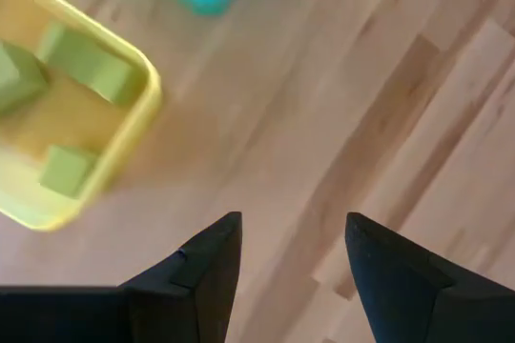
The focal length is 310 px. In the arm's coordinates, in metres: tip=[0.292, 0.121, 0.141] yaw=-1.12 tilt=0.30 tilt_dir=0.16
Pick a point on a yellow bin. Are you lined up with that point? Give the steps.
Yellow bin: at (0, 171)
Spot straight below the gripper: (268, 187)
Error right in the image ≈ -0.201 m
Error up in the image ≈ 0.015 m
Image right, in the arm's axes = (cos(yaw), sin(yaw)) = (cos(-1.12), sin(-1.12)) = (0.436, -0.900)
Image up, in the arm's axes = (-sin(yaw), cos(yaw)) = (0.900, 0.436)
Move = error right * image right + error up * image up = -0.201 * (0.436, -0.900) + 0.015 * (0.900, 0.436) = (-0.074, 0.187) m
New position = tip + move = (0.292, 0.121) + (-0.074, 0.187) = (0.218, 0.308) m
Distance to move = sqrt((-0.074)^2 + 0.187^2) = 0.201 m
Lined up (within 0.02 m)? 0.201 >= 0.02, so no
